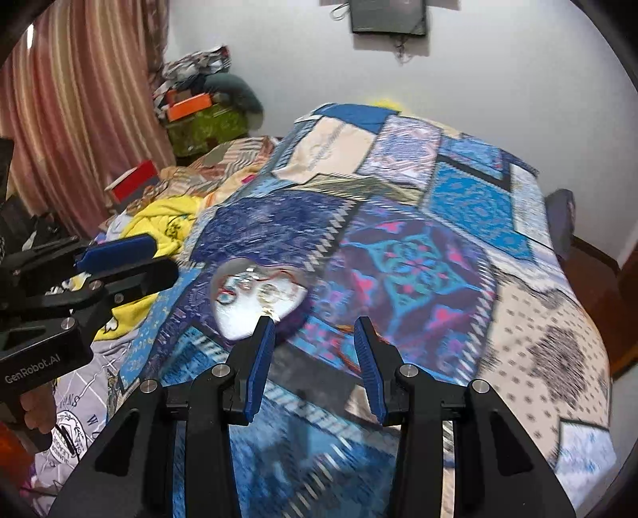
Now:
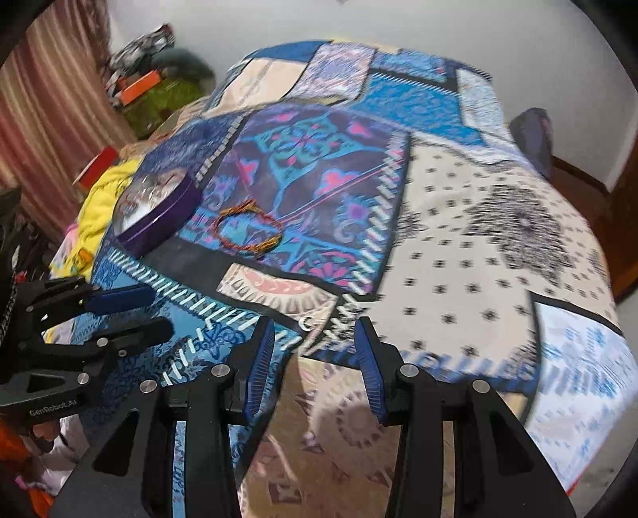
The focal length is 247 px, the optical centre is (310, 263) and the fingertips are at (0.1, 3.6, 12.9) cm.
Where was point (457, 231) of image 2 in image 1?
[522, 371]
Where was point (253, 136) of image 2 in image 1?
[364, 243]
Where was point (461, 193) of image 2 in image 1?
[527, 333]
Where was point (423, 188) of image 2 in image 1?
[504, 329]
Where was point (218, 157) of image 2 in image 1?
[324, 256]
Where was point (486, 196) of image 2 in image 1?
[542, 336]
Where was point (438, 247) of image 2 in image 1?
[509, 383]
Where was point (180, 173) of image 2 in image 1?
[292, 273]
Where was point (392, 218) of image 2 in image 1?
[479, 352]
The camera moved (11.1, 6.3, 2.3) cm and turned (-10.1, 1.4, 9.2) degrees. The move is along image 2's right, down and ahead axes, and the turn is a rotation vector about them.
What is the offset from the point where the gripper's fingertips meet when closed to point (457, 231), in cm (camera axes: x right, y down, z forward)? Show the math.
Match in image 1: (522, 371)
Lens distortion: too large to triangulate
Depth ≈ 14.9 cm
Right of the camera ≈ 10.2 cm
Down from the camera ≈ -2.2 cm
From the fingertips = (right, down, depth) − fingertips = (10.2, -2.2, 14.9) − (0.1, 3.6, 12.9) = (10.1, -5.8, 2.0) cm
Between the fingers? no
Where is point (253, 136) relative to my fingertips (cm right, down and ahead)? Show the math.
Match in image 1: (364, 243)
Lens distortion: too large to triangulate
Depth ≈ 24.9 cm
Right of the camera ≈ -6.6 cm
Down from the camera ≈ -14.5 cm
From the fingertips = (right, down, depth) − fingertips = (-6.6, -14.5, 24.9) − (0.1, 3.6, 12.9) = (-6.7, -18.1, 12.0) cm
Between the fingers? no
